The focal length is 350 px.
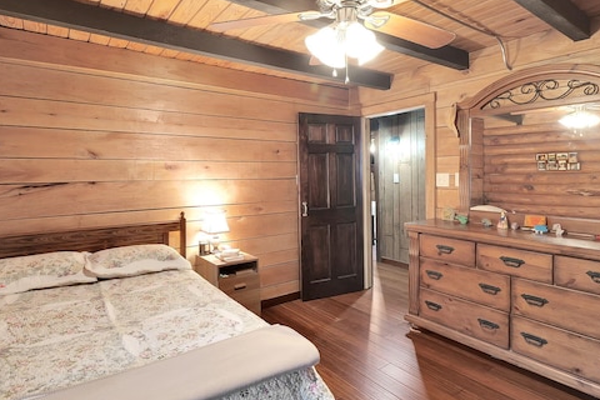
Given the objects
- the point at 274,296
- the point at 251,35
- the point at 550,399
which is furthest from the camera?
the point at 274,296

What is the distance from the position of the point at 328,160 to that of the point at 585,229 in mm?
2298

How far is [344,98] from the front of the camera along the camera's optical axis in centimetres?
419

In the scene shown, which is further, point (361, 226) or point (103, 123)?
point (361, 226)

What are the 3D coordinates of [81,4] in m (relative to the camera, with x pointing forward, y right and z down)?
(2.06, -1.34, -1.20)

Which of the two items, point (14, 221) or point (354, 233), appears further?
point (354, 233)

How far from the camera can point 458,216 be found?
3167mm

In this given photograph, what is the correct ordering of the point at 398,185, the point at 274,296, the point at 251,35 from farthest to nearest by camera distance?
the point at 398,185 → the point at 274,296 → the point at 251,35

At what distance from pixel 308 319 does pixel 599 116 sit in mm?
2781

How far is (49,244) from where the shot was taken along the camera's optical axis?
255 cm

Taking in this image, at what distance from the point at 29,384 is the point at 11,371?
0.48 ft

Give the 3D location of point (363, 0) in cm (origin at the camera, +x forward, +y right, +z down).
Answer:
(150, 27, -87)

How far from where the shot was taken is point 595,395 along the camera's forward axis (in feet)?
6.95

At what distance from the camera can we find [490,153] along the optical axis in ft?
10.1

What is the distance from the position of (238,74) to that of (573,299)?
3.14 metres

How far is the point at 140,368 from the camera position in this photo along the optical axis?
4.09 feet

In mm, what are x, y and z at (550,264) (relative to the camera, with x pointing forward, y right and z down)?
(2294, 1577, 401)

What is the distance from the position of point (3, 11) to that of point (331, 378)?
9.83 feet

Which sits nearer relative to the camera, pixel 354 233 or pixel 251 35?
pixel 251 35

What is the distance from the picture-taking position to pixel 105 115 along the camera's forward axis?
2.79 metres

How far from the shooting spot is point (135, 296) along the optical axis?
2.14 meters

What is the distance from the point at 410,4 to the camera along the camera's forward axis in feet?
6.98

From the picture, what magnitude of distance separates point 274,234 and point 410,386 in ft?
6.36
